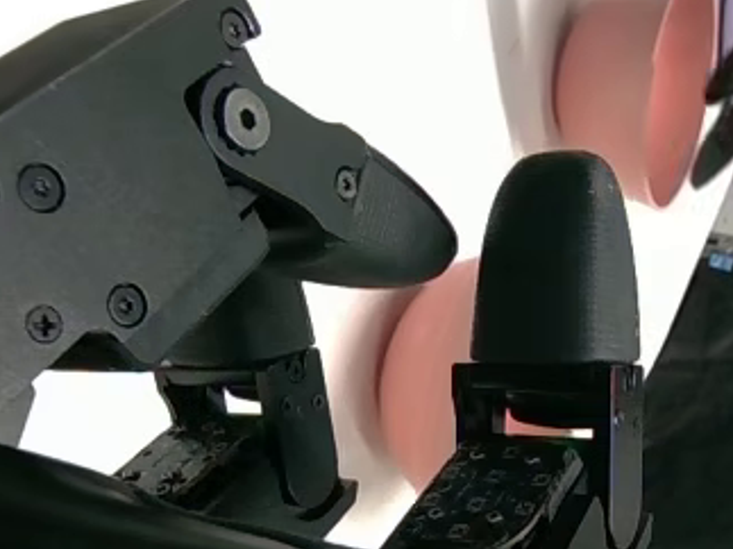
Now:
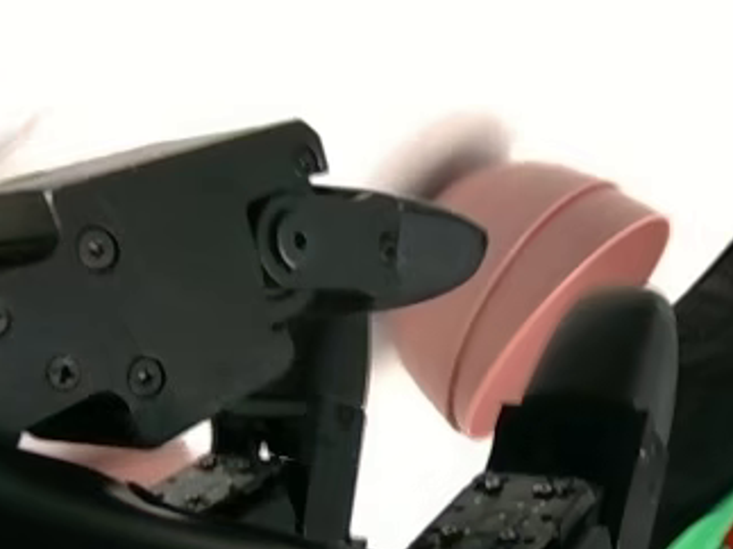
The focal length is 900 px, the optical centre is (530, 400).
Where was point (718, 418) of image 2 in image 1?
[721, 475]
